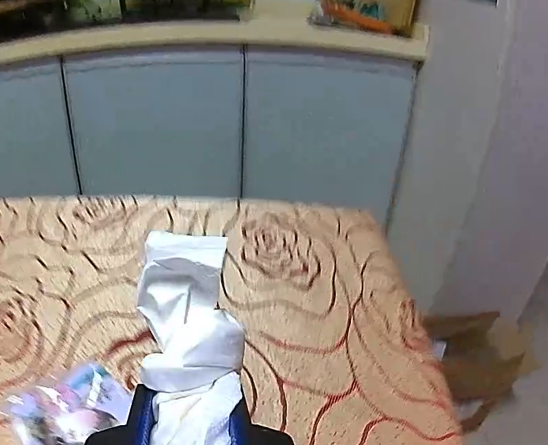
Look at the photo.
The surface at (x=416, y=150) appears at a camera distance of 36.3 inches.
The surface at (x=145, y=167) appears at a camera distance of 34.7 inches.
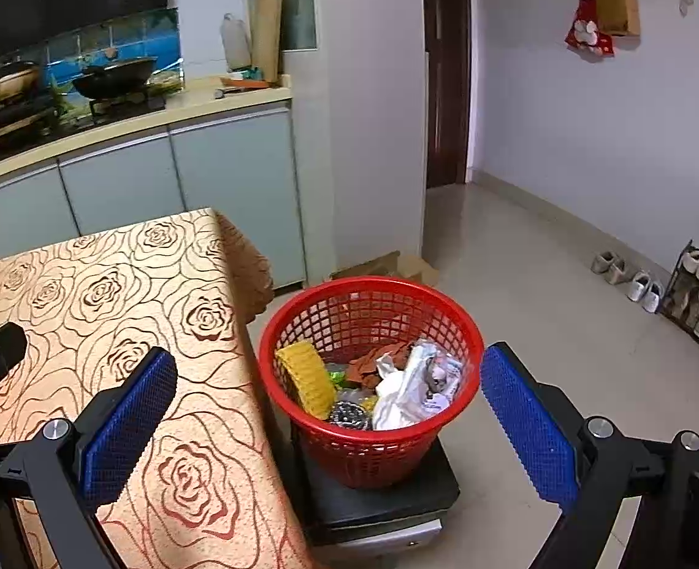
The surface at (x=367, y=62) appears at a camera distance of 33.2 inches.
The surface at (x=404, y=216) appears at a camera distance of 46.3 inches.
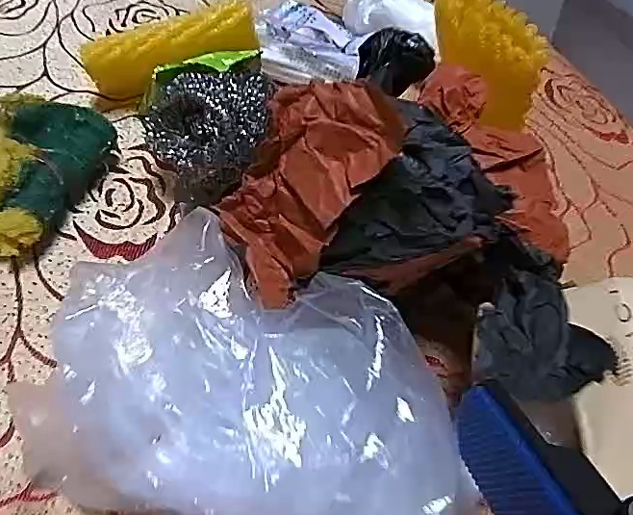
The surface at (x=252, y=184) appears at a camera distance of 4.9 inches.
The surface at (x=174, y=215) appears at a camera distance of 8.7 inches.
